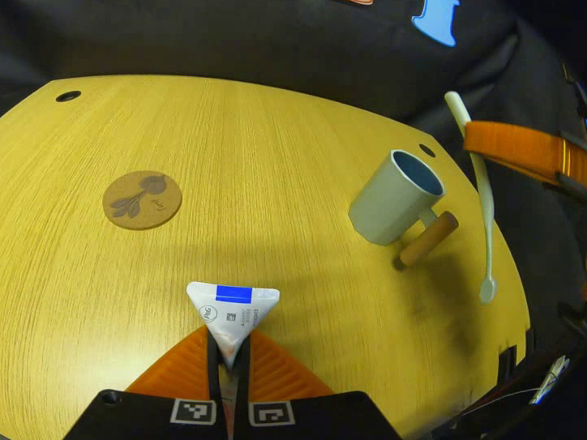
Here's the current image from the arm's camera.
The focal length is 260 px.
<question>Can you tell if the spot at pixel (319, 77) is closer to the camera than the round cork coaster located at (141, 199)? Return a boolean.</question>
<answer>false</answer>
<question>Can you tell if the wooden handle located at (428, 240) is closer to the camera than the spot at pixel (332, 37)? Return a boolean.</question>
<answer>true</answer>
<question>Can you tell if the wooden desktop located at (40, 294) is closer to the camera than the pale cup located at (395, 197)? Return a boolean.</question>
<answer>true</answer>
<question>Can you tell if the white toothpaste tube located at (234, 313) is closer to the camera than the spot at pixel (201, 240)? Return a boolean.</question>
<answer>true</answer>
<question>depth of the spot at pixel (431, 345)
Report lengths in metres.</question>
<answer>I'd estimate 0.253 m.</answer>
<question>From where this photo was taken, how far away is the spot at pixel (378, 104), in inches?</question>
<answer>26.6 in or so.</answer>
